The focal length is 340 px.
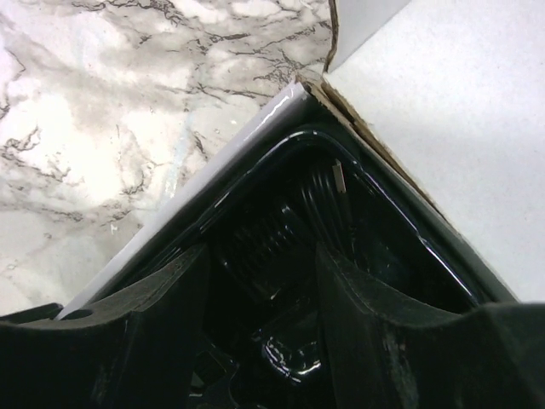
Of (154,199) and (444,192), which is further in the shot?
(154,199)

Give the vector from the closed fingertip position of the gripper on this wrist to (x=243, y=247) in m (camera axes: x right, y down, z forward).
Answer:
(-0.009, -0.001, 0.005)

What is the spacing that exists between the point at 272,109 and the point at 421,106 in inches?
1.87

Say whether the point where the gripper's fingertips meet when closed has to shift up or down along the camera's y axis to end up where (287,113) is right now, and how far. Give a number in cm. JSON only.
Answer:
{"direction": "up", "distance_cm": 5.1}

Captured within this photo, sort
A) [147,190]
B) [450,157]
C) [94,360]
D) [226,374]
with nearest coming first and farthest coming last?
1. [94,360]
2. [450,157]
3. [226,374]
4. [147,190]

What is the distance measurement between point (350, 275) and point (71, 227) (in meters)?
0.19

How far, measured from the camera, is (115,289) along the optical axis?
0.14m

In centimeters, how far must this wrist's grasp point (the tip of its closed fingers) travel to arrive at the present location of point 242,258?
1.2

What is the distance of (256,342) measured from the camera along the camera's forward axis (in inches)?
6.08

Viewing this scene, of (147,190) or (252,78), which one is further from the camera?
(147,190)

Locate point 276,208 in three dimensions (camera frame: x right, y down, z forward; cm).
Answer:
(0.1, 0.1, 14.8)

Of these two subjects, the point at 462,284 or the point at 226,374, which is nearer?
the point at 462,284

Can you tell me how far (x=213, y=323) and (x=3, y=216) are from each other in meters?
0.18

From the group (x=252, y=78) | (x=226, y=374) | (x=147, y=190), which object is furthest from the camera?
(x=147, y=190)

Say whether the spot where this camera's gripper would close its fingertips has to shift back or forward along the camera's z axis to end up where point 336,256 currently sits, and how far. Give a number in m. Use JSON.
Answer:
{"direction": "back", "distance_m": 0.027}

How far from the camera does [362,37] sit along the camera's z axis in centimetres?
10.4

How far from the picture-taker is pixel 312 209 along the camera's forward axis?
14.1 centimetres

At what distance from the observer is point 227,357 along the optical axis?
14.8 cm

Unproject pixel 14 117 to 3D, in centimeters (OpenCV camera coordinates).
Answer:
(-16.5, -5.6, 20.9)

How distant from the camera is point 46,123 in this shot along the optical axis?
20.4 centimetres

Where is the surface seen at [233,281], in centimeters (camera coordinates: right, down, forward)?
(-1.9, 3.5, 15.6)

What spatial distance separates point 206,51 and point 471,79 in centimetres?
12.8

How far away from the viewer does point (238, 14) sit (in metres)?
0.17

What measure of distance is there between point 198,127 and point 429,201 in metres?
0.13

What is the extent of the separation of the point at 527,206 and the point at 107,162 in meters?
0.21

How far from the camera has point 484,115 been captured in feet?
0.33

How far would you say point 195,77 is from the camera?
17.9cm
